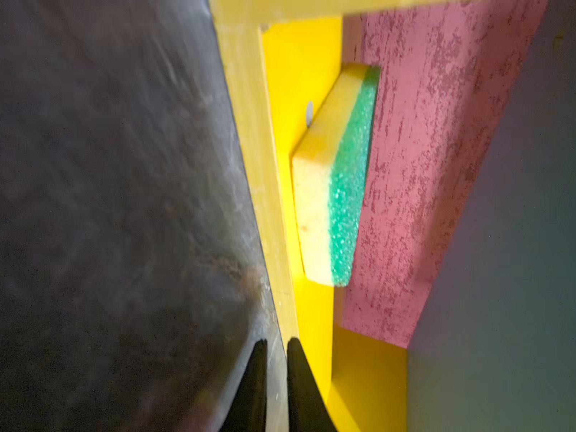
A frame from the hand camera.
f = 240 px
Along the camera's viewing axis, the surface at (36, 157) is 3.0 cm out.
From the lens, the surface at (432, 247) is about 49.5 cm away.
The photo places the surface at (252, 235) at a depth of 9.3 cm.
